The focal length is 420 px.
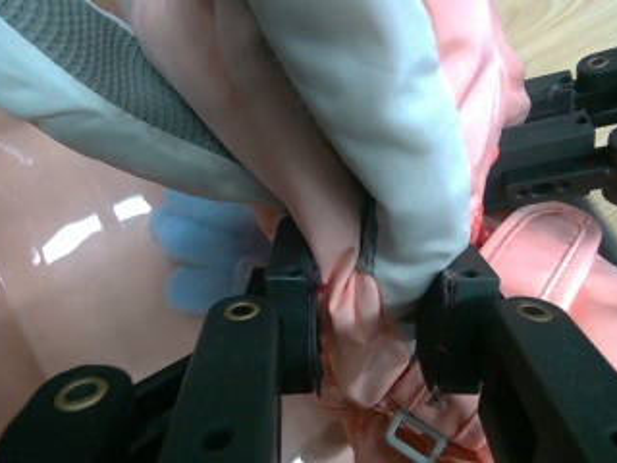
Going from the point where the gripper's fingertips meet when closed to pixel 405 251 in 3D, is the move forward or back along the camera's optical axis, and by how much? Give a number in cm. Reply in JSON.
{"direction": "back", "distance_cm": 3.7}

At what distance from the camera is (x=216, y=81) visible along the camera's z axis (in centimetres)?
7.6

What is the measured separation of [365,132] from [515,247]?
0.049 meters

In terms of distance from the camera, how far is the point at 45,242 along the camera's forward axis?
0.172m

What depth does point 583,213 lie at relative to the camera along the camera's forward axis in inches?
4.35

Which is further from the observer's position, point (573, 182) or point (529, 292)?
point (573, 182)

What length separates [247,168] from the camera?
0.275ft

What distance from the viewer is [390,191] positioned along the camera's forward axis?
0.067m

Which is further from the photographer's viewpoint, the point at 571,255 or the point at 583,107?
the point at 583,107

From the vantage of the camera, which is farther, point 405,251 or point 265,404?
point 405,251

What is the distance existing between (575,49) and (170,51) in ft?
1.141

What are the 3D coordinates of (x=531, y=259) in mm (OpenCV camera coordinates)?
(47, 6, 87)

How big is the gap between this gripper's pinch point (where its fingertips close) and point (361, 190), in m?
0.037

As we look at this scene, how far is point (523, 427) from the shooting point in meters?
0.065

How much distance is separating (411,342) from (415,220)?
0.110 feet

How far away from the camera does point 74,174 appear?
0.184 metres

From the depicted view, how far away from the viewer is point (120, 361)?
16.6 cm

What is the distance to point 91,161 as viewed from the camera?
188mm

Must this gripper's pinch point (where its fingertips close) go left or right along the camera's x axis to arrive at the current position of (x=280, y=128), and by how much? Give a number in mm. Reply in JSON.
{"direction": "left", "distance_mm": 19}

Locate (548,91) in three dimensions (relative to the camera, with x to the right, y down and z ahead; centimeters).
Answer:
(6.6, -3.9, 11.3)

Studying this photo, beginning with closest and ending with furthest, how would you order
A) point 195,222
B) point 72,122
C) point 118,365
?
point 72,122, point 118,365, point 195,222

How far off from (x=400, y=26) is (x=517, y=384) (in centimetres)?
5.2

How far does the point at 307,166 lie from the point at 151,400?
1.84 inches

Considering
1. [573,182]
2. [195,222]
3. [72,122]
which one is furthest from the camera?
[195,222]

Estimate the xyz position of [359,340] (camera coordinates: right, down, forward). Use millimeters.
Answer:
(11, 22, 86)

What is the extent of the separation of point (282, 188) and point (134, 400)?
43 mm

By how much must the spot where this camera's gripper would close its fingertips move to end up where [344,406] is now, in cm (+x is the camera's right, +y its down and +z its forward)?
(-0.4, 4.0, 0.1)
